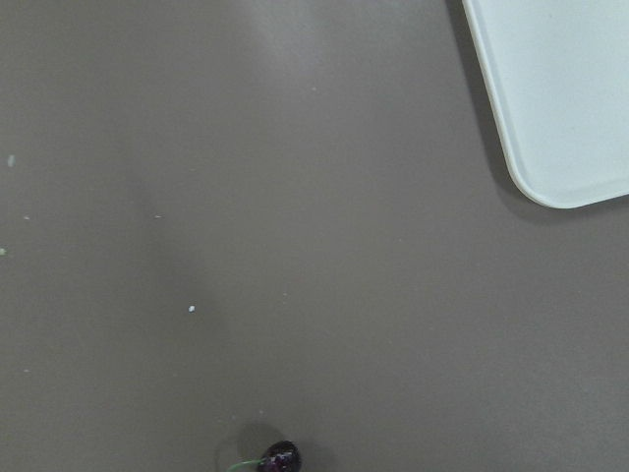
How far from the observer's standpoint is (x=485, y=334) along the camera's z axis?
29.3 centimetres

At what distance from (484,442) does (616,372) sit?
0.099 metres

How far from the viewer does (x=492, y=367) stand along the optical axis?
291 millimetres

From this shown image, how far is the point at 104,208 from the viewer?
0.286m

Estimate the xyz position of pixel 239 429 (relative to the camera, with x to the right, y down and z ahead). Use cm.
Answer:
(-4.6, 11.6, 27.7)

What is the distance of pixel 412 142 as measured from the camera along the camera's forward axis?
0.302m

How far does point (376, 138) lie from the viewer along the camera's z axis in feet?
0.988

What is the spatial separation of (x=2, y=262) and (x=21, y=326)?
1.63 inches

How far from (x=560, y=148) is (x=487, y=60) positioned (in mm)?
77

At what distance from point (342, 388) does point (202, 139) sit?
18.1cm

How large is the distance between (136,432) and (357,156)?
0.218m

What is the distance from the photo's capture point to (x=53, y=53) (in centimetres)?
29.4

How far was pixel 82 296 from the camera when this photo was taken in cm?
27.9

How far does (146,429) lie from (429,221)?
21.7cm

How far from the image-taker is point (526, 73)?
31.2 cm

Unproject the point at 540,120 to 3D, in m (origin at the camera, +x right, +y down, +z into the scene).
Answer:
(0.152, -0.080, 0.308)

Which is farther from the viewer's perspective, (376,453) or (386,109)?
(386,109)

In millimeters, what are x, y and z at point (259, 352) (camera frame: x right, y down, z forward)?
(-34, 70, 283)

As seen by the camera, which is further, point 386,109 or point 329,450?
point 386,109

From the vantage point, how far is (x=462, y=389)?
28.8cm
